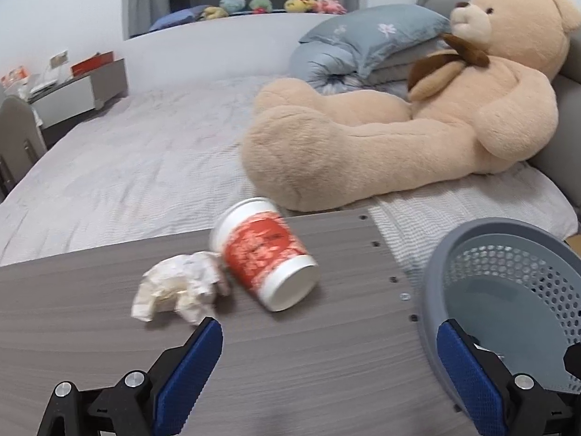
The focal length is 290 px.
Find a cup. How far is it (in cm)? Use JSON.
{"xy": [255, 242], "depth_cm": 21.9}
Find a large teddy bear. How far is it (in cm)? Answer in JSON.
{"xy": [312, 152], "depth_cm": 38.8}
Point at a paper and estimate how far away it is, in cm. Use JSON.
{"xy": [185, 284], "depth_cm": 21.6}
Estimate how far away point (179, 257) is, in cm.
23.1
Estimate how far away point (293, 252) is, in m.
0.221
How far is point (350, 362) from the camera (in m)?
0.211
